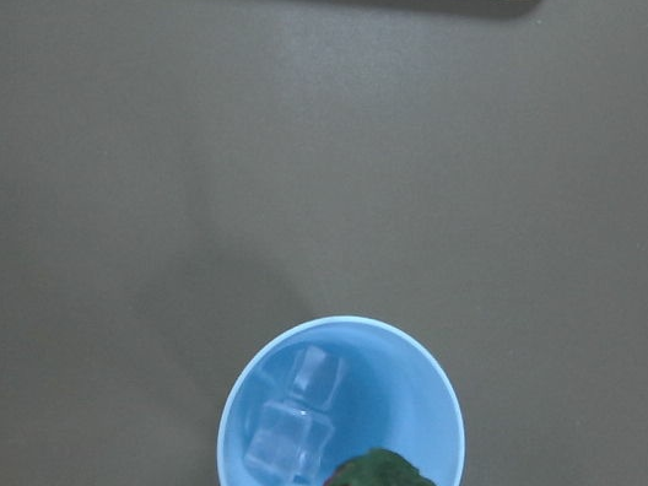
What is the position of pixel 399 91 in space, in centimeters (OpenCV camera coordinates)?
(3.8, -7.6, 28.5)

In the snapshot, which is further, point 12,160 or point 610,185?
point 610,185

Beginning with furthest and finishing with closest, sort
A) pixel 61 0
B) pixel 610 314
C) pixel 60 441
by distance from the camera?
1. pixel 610 314
2. pixel 61 0
3. pixel 60 441

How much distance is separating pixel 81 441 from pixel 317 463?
9.7cm

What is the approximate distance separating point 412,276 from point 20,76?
19.7cm

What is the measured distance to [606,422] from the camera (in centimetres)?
28.0

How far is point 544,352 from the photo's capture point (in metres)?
0.28

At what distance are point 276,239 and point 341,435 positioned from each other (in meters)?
0.09

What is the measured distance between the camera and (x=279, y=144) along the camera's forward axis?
26.9 centimetres

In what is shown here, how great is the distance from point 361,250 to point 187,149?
93 millimetres

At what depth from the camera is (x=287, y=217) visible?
264 millimetres

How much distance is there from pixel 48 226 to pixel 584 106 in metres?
0.27

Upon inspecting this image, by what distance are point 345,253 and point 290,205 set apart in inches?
1.34

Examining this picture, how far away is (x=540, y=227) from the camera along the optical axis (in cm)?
28.9

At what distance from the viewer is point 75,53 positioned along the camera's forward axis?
25.7 centimetres

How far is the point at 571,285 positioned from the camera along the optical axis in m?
0.29

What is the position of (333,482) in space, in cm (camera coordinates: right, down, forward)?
(0.2, 5.7, 13.5)

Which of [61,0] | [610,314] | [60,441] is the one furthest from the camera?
[610,314]

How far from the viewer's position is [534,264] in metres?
0.28

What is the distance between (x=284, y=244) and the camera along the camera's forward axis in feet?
0.86

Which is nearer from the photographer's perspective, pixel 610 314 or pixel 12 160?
pixel 12 160

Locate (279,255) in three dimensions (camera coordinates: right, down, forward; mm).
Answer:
(-20, 6, 261)

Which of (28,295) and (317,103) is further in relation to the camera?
(317,103)
